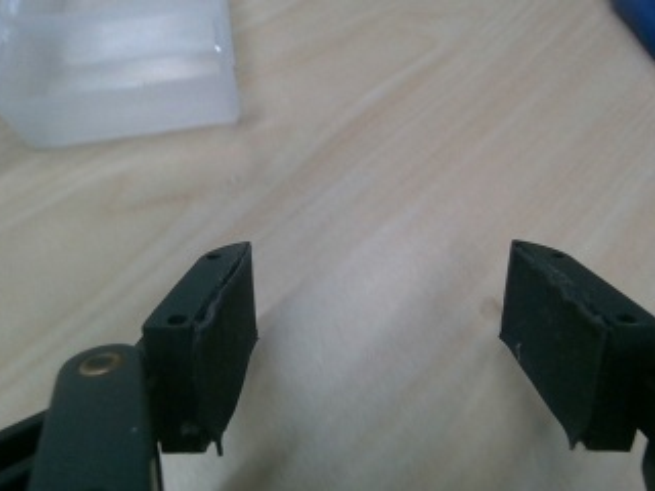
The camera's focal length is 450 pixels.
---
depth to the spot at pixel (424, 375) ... 11 cm
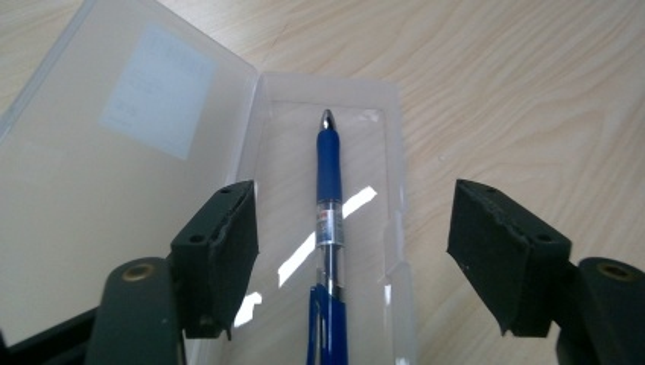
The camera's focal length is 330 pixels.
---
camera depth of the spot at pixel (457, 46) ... 22 cm
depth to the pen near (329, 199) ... 15 cm
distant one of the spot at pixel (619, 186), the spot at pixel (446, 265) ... the spot at pixel (619, 186)
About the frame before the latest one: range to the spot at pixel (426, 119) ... 15 cm
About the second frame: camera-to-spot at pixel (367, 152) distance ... 17 cm
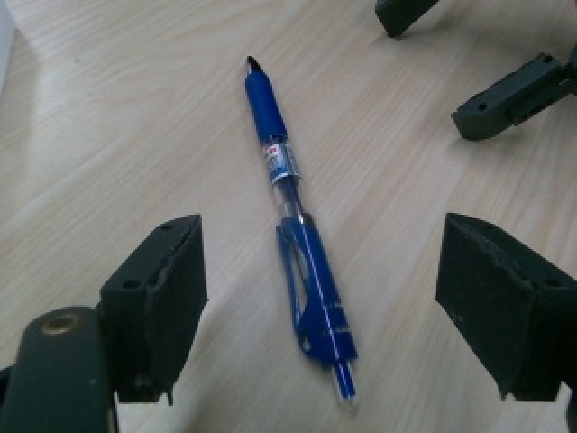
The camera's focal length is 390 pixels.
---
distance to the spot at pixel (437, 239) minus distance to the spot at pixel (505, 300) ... 7 cm
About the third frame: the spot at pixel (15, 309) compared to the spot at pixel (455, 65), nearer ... the spot at pixel (15, 309)
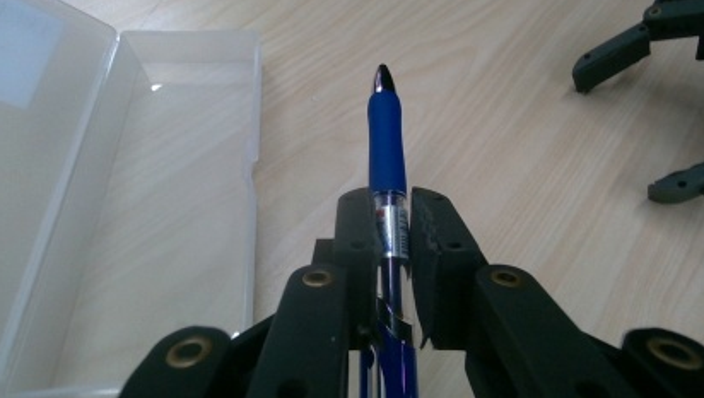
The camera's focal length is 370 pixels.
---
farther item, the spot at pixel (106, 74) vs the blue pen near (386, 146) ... the spot at pixel (106, 74)
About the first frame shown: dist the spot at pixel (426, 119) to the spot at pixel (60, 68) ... 14 cm
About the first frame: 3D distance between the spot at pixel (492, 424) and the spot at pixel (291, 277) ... 6 cm
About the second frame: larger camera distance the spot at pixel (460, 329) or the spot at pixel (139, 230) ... the spot at pixel (460, 329)
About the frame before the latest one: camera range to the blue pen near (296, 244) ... 13 cm
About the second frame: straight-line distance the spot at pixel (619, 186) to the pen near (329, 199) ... 16 cm
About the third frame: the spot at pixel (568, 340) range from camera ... 7 cm
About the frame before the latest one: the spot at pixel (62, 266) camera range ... 13 cm
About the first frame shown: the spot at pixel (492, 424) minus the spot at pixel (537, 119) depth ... -5 cm
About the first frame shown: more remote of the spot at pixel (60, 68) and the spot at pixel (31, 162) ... the spot at pixel (60, 68)
